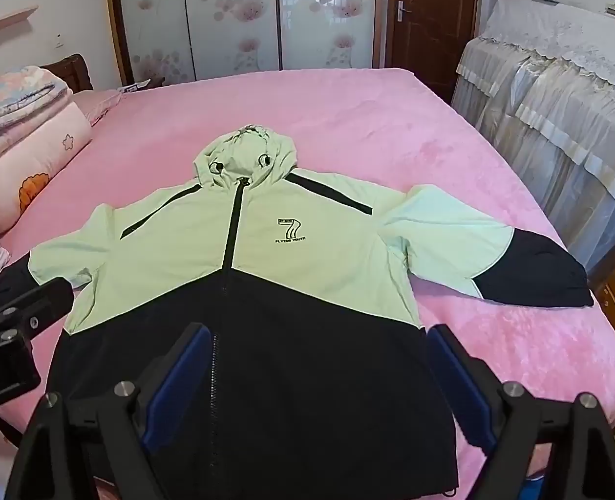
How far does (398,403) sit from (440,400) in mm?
50

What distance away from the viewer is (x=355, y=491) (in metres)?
0.222

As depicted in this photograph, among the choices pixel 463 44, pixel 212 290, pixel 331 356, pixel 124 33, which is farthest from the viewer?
pixel 463 44

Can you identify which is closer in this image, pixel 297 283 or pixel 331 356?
pixel 331 356

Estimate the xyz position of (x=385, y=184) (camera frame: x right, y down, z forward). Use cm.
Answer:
(15.8, -13.2, 58.2)

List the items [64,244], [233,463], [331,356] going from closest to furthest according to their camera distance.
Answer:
[233,463]
[331,356]
[64,244]

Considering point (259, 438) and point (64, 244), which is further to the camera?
point (64, 244)

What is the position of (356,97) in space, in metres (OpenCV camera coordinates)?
(0.185, -0.583, 1.024)

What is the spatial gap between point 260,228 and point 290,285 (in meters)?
0.135

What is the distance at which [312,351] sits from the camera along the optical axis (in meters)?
0.341

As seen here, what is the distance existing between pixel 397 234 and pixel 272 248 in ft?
0.654

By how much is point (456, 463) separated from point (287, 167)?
58.6 centimetres

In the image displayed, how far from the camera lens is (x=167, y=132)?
88.9cm

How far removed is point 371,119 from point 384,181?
1.147ft

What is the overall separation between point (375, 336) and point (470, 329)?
5.35 inches

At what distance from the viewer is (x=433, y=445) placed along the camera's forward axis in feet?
0.811

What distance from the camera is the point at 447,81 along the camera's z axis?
2412 millimetres

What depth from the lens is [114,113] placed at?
1.196m

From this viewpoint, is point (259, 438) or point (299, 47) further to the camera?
point (299, 47)

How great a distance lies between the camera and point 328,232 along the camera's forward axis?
487mm

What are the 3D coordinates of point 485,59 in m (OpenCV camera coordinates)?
(1.012, -1.091, 1.229)

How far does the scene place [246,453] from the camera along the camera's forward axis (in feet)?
0.847

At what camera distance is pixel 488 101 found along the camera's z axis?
4.052ft
